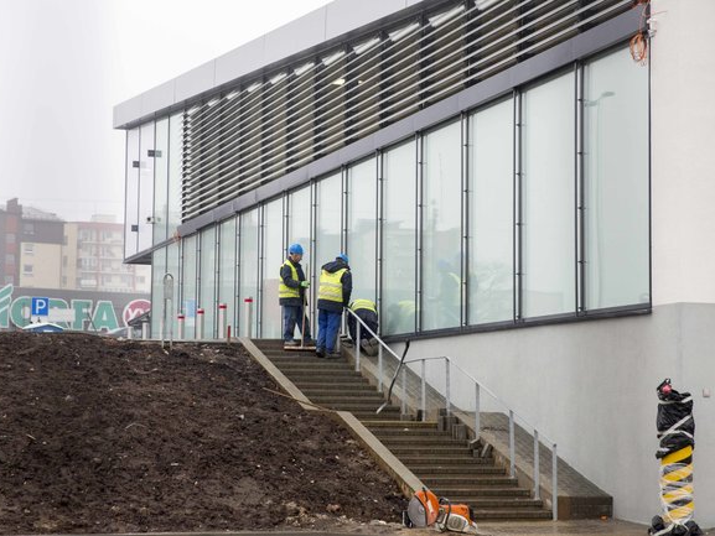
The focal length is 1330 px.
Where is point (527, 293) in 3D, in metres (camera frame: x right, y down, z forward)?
(2.81, 0.43, 22.08)

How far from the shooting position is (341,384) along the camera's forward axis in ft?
78.4

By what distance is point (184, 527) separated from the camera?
16501 mm

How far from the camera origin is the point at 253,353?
25032mm

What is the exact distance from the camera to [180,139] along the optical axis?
136 feet

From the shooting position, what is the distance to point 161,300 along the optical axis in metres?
42.3

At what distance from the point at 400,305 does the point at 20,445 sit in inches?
403

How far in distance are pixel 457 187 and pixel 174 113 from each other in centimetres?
1904

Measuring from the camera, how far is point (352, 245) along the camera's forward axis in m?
29.2

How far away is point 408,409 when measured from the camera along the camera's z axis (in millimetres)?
22531

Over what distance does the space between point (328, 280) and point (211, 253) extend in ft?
43.8

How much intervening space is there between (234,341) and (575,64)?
913 centimetres

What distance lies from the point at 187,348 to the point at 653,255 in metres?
9.73

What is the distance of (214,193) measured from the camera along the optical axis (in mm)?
38221

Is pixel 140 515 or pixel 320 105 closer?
pixel 140 515

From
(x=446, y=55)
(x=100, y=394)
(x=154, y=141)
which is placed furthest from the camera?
(x=154, y=141)

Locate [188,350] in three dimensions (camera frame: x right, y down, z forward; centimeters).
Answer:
(-312, 154, 2466)

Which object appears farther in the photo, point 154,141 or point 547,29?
point 154,141

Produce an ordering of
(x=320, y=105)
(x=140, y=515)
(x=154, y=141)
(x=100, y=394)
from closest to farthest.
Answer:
(x=140, y=515)
(x=100, y=394)
(x=320, y=105)
(x=154, y=141)

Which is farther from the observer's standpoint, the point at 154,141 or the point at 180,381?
the point at 154,141

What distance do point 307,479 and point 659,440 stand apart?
488cm

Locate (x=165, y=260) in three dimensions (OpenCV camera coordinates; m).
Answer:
(-6.08, -0.24, 42.22)

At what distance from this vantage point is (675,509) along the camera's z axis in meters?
16.8
